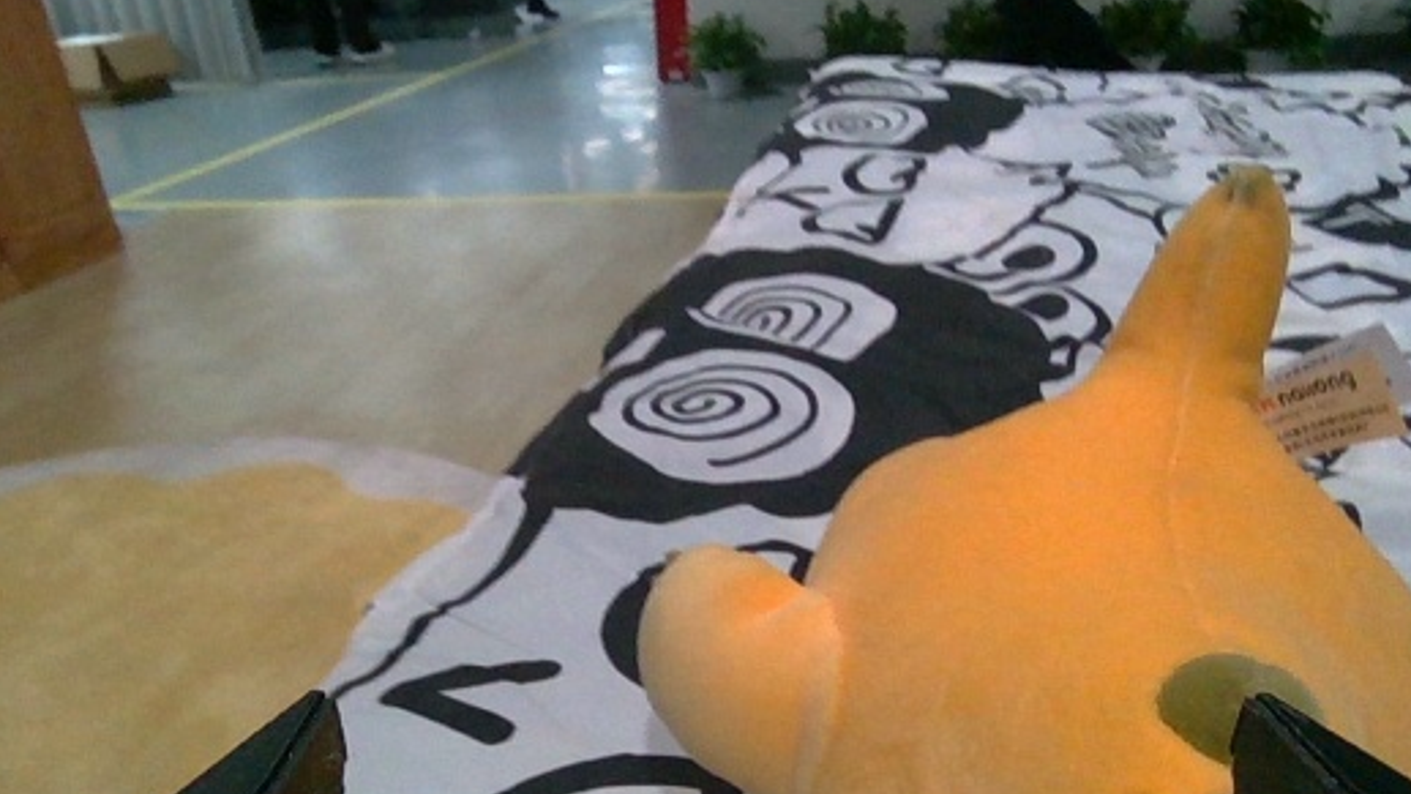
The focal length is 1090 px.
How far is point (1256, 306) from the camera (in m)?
0.231
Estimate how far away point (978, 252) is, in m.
0.740
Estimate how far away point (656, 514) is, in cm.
43.2
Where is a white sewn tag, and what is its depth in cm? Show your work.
Location: (1338, 391)
Edge pixels: (1320, 345), (1360, 443)
Apparent span = √((1360 − 1320)² + (443 − 345)²) = 106 px
Physical span ≈ 2.4 cm
Depth = focal length × physical span / apparent span = 1090 × 2.4 / 106 = 24.7 cm
